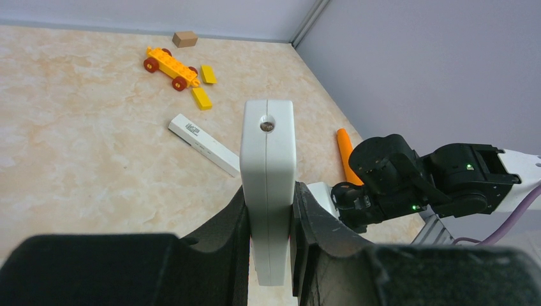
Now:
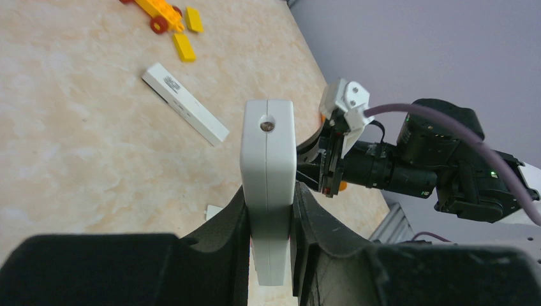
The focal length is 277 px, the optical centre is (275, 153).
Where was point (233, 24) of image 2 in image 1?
[243, 71]
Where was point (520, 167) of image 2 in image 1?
moved
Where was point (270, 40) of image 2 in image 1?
[278, 79]
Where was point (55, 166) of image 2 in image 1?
[105, 205]
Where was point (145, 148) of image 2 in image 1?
[175, 184]
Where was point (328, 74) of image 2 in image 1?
[340, 99]
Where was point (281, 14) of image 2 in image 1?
[286, 55]
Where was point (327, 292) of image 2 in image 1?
on the gripper
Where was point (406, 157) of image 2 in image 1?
moved
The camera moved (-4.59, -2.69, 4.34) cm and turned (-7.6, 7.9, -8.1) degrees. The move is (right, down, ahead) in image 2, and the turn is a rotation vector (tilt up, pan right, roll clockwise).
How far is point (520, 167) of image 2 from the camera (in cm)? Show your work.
In image 1: it moved, so can't triangulate
Depth by eye ≈ 31.5 cm
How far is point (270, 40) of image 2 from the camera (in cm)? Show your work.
In image 1: (278, 79)
Lens distortion: small
With the camera's turn undone = (278, 79) rotated by (7.6, -7.9, 8.1) degrees = (253, 36)
Parallax in x = 253 - 270 = -17 px
Pixels from centre = 253 - 275 = -22 px
Depth = (focal length × move right - pixels from centre × move ahead) / parallax = (277 × (-4.59) - (-22) × 4.34) / (-17) = (-1271.43 - (-95.48)) / (-17) = -1175.95 / (-17) = 69.2 cm
